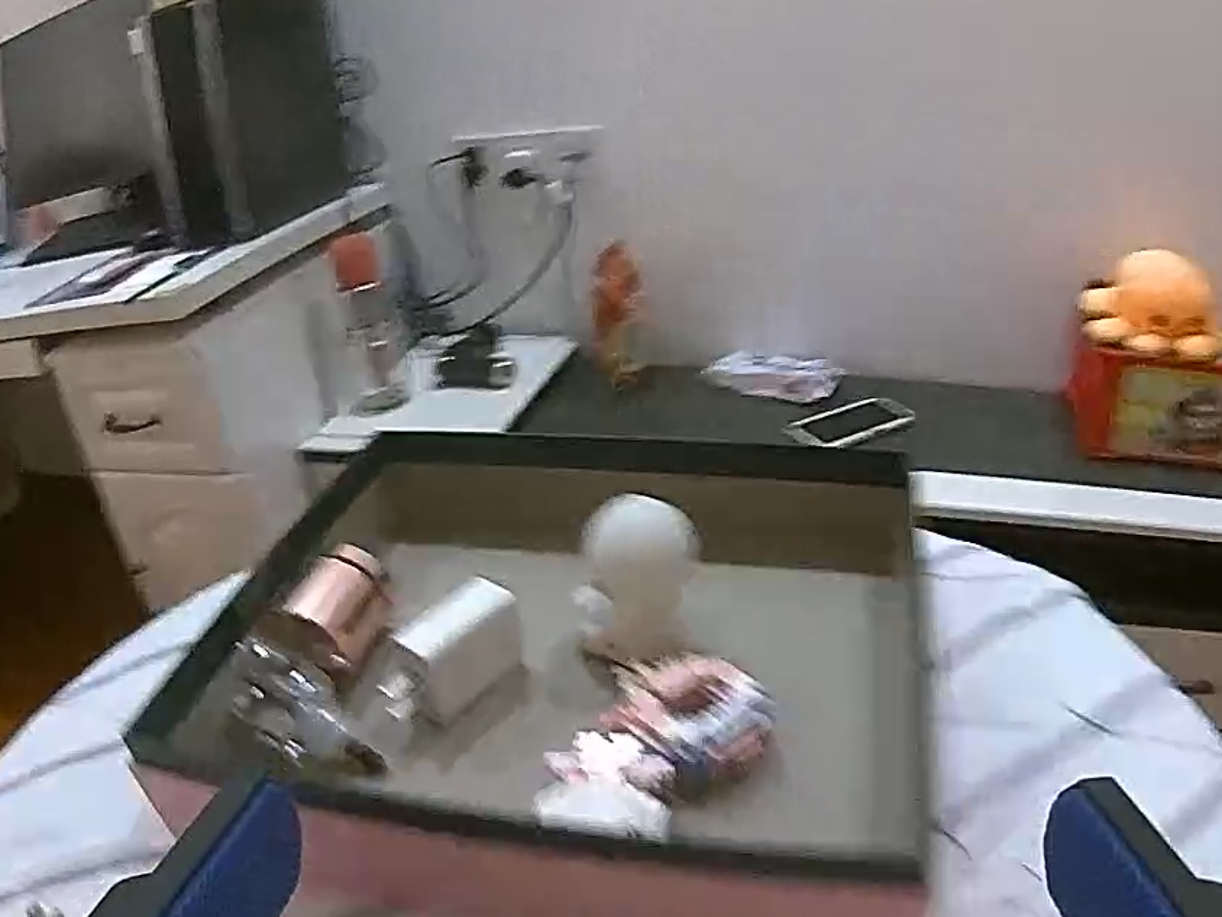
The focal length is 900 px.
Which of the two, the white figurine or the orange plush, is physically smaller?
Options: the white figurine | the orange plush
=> the white figurine
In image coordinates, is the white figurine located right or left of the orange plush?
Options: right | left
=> left
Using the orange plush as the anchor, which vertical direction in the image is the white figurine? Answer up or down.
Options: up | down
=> down
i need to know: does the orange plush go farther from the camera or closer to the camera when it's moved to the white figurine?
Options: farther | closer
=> closer
